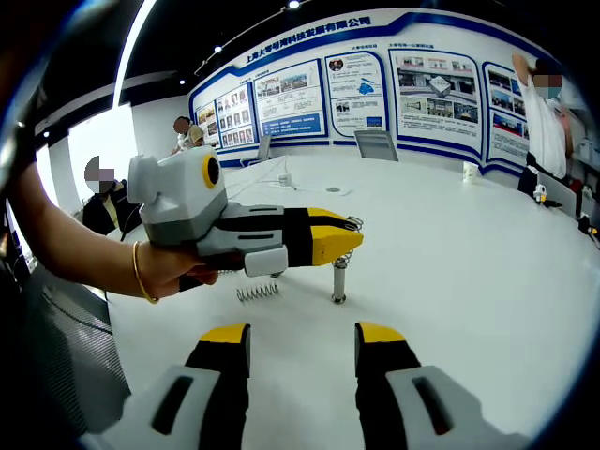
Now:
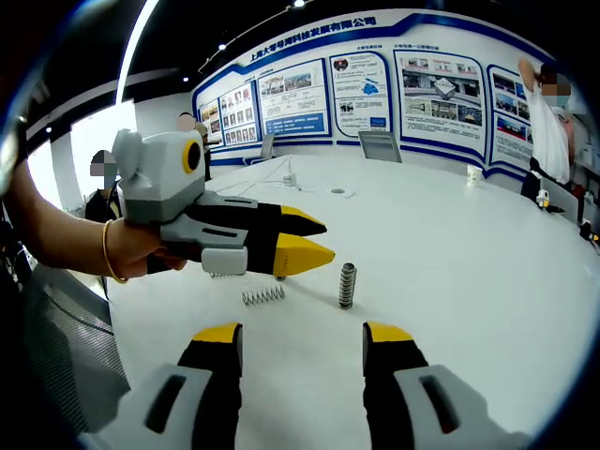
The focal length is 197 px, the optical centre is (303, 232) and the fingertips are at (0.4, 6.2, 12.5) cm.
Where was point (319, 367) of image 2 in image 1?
[313, 362]
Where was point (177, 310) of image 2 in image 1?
[176, 309]
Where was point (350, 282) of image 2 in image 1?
[342, 278]
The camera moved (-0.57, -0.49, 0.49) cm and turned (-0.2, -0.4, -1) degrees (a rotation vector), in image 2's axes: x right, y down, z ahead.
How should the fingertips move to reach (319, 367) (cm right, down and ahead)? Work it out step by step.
Same point in image 1: (313, 362)
Lens distortion: too large to triangulate
Estimated depth ≈ 14.8 cm
Right of the camera ≈ 1.4 cm
Down from the camera ≈ 12.3 cm
Offset = (right, down, depth) - fingertips = (1.4, 12.3, 14.8) - (0.4, 6.2, 12.5) = (1.0, 6.1, 2.3) cm
Between the fingers? no
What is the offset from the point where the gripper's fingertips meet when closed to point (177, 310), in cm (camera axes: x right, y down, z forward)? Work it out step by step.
Same point in image 1: (176, 309)
Lens distortion: too large to triangulate
Estimated depth ≈ 20.9 cm
Right of the camera ≈ -16.8 cm
Down from the camera ≈ 10.5 cm
Offset = (right, down, depth) - fingertips = (-16.8, 10.5, 20.9) - (0.4, 6.2, 12.5) = (-17.2, 4.3, 8.4) cm
Between the fingers? no
